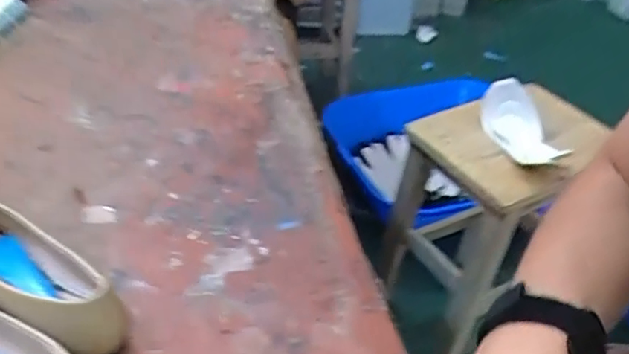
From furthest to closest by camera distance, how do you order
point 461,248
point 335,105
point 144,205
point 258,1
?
1. point 335,105
2. point 461,248
3. point 258,1
4. point 144,205

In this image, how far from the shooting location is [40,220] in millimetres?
482

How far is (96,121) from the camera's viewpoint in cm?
60.9

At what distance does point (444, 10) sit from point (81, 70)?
172.0 centimetres

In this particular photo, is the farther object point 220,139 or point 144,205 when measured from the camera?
point 220,139

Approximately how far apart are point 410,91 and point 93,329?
130.3 cm

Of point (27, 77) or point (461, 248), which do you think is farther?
point (461, 248)

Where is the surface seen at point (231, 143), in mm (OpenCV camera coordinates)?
(-87, -35, 590)

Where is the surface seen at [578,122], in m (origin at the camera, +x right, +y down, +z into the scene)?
(0.449, -0.091, 0.994)

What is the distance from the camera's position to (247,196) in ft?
1.757

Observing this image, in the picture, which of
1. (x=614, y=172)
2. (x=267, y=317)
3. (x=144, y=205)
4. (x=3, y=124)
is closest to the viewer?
(x=614, y=172)

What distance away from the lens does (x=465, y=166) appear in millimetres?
900

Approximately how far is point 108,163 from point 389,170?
3.307 feet

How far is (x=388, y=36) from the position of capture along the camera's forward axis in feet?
6.623

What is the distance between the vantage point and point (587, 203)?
1.167 feet

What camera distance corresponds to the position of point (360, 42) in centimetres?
188.9

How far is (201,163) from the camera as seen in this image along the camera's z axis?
0.564 metres

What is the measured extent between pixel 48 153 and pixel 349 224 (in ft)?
1.020

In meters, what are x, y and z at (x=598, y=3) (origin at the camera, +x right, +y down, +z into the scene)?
(1.119, -0.679, 2.337)

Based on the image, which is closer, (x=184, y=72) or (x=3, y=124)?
(x=3, y=124)

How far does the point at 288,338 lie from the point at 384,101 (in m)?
1.160

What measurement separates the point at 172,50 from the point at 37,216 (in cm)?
31.6

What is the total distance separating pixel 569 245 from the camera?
1.112 feet
